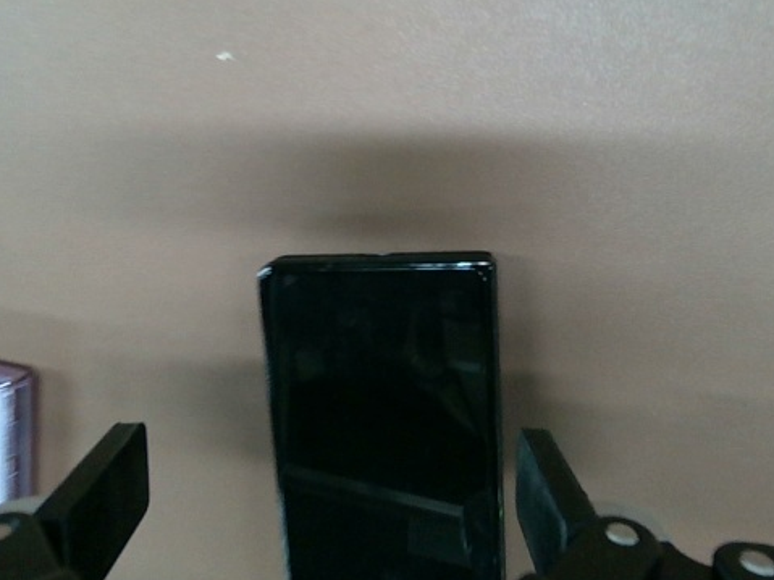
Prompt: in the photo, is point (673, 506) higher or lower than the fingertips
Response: Lower.

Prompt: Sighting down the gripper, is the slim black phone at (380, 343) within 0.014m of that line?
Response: Nope.

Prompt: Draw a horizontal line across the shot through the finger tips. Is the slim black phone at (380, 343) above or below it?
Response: Above.

